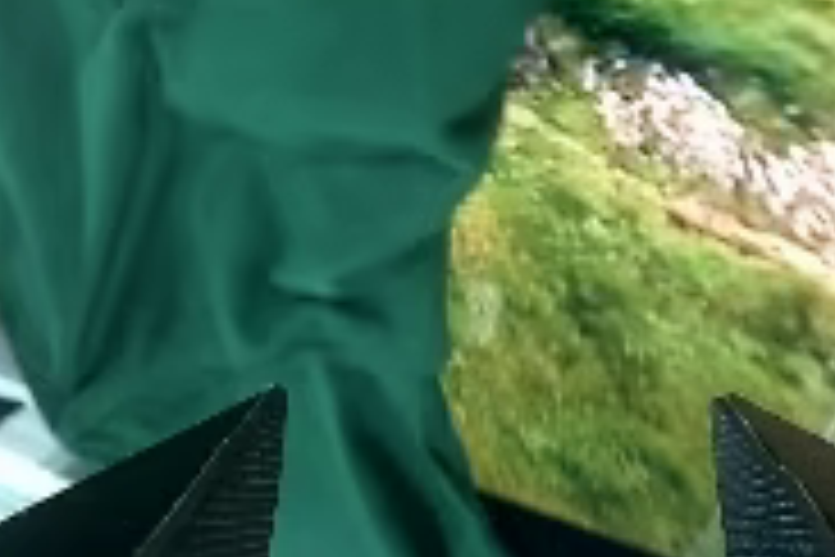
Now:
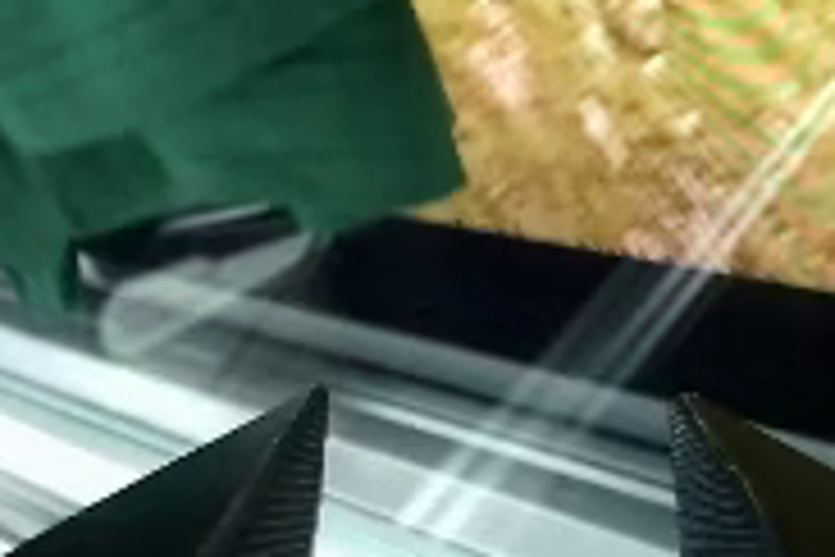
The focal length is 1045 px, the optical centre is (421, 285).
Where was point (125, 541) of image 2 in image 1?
on the gripper
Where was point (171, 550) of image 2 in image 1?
on the gripper
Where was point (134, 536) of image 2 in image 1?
on the gripper
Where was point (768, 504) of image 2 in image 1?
on the gripper
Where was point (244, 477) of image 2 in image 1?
on the gripper
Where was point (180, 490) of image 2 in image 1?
on the gripper
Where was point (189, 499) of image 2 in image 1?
on the gripper
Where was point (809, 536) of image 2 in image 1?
on the gripper
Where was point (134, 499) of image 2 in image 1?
on the gripper
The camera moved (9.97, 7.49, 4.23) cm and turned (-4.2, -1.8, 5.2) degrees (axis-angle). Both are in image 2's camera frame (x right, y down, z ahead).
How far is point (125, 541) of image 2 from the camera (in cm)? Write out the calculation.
Same point in image 1: it moves with the camera, so can't triangulate
Depth by eye ≈ 11.7 cm
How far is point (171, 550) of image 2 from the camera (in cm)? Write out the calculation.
Same point in image 1: it moves with the camera, so can't triangulate
Depth by eye ≈ 12.3 cm
